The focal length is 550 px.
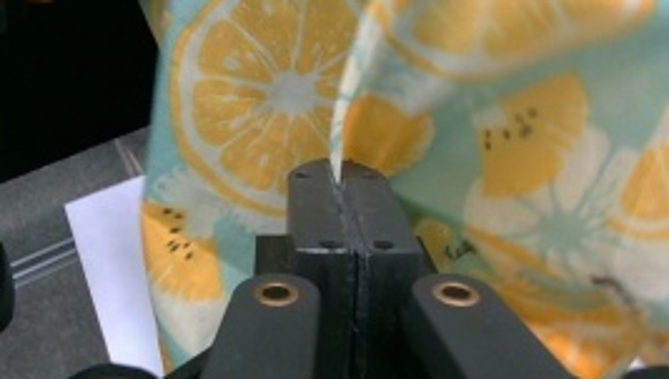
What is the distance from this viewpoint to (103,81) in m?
1.246

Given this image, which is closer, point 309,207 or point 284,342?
point 284,342

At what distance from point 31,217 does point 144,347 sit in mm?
1226

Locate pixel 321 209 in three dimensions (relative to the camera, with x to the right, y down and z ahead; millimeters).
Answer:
(-2, 3, 93)

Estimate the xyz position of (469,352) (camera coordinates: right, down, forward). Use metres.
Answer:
(0.015, 0.018, 0.061)

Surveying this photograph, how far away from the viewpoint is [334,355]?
0.271 feet

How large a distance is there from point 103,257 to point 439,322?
33.3cm

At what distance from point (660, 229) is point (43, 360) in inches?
45.95

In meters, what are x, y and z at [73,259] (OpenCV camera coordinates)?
(-0.606, 0.163, 1.219)

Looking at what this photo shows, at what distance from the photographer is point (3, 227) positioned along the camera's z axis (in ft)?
4.281

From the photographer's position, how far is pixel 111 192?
399 mm

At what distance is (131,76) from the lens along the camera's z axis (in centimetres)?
127.1

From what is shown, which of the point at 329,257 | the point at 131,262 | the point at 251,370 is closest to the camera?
the point at 251,370

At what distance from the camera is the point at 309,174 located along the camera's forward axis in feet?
0.380

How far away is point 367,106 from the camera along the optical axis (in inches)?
5.10

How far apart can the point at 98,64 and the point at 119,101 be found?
0.112 meters

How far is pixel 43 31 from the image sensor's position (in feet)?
3.646

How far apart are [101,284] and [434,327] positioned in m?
0.318

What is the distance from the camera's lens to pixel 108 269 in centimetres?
34.5

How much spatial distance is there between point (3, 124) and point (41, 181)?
0.276 meters

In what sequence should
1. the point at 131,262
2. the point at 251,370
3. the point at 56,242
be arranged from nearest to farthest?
the point at 251,370 → the point at 131,262 → the point at 56,242

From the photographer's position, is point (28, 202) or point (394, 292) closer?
point (394, 292)
